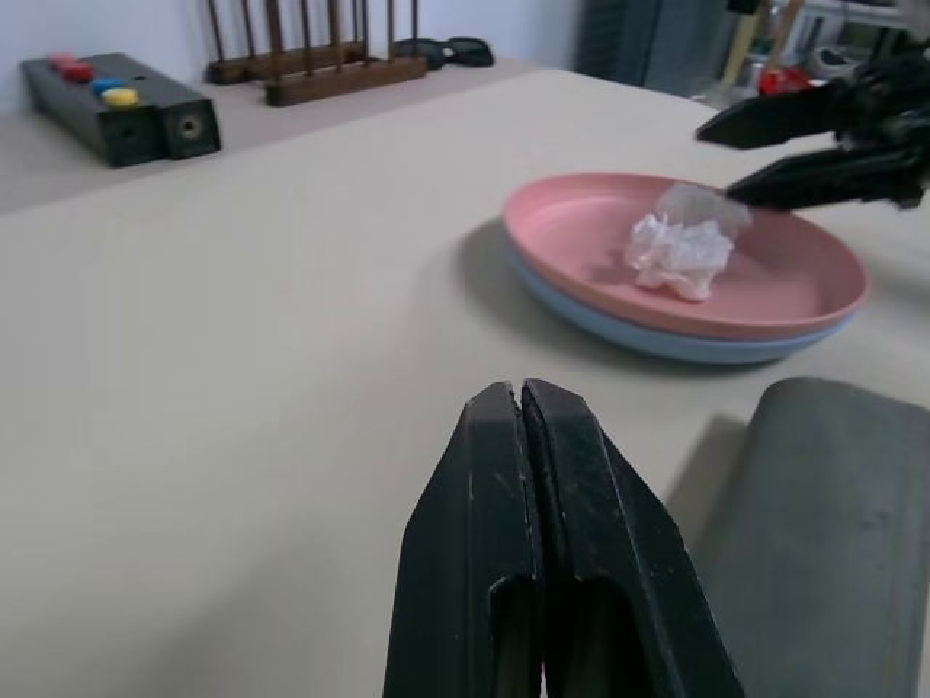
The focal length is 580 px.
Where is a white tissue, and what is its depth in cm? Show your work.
Location: (679, 246)
Opposite edges: (644, 219), (725, 264)
Span in the image = √((725 - 644)² + (264 - 219)²) = 93 px
Real span ≈ 4.8 cm
Depth = focal length · real span / span in the image = 580 · 4.8 / 93 = 29.9 cm
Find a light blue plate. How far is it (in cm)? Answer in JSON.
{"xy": [657, 342], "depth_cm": 26.3}
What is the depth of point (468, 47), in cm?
74.4
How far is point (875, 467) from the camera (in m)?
0.183
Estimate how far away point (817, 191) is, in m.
0.269
